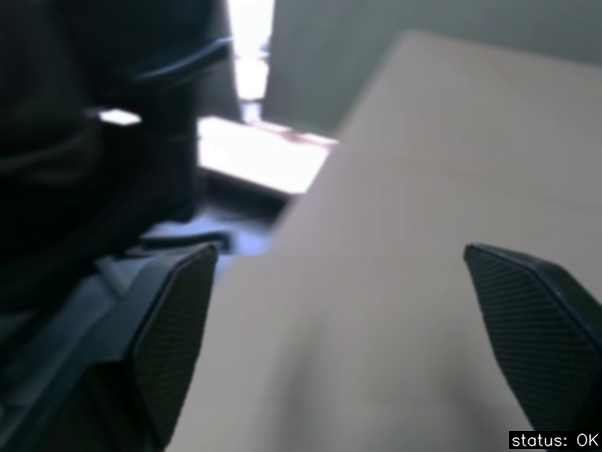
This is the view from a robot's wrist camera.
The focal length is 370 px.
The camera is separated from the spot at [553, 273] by 7.3 cm.
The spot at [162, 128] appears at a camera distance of 80.0 cm.
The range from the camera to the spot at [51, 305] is 75.6 cm.
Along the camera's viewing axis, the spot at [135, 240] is 81.4 cm out.
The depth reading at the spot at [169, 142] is 81.6 cm.
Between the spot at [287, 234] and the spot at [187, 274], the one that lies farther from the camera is the spot at [287, 234].
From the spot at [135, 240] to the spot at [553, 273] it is 85.0 cm.
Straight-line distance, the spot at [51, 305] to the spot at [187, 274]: 84.9 cm.
